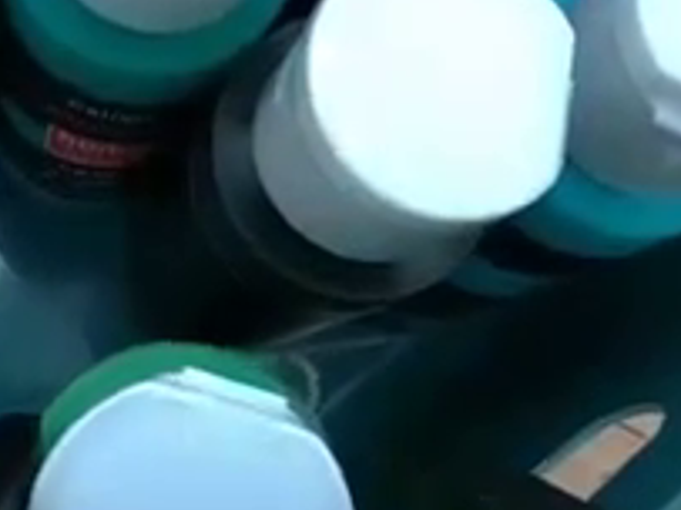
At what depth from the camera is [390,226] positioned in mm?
107

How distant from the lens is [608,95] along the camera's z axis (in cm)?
11.4

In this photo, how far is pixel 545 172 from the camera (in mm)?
107

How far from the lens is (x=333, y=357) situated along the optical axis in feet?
0.647

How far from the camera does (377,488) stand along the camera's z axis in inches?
7.28

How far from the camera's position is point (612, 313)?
175 mm

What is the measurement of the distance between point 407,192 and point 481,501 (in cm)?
2.9

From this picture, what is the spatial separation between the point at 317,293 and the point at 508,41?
3.8 centimetres

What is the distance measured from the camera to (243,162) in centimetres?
12.2

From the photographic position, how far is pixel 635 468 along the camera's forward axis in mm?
139

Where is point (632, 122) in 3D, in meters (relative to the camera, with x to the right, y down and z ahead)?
(0.028, -0.013, 0.114)

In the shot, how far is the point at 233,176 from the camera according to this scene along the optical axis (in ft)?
0.405

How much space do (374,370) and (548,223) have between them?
0.076 metres

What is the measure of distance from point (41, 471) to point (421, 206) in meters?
0.042

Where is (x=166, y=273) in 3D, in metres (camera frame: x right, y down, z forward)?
(-0.031, 0.003, 0.188)

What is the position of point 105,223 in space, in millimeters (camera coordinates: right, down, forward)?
(-42, -6, 190)

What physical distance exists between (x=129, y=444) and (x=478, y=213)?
39mm
